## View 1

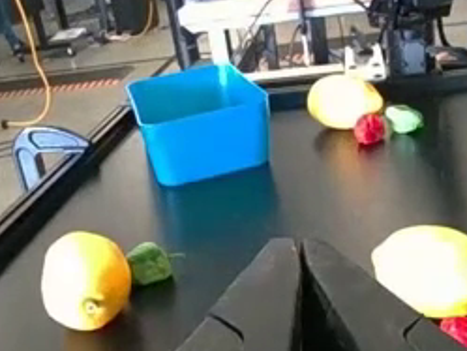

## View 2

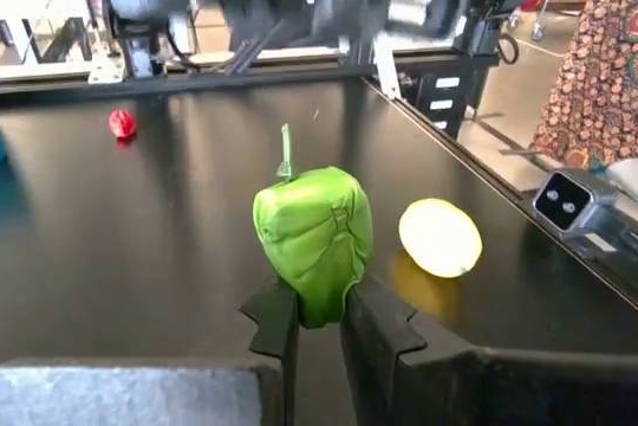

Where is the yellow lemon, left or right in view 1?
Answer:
left
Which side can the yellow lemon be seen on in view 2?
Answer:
right
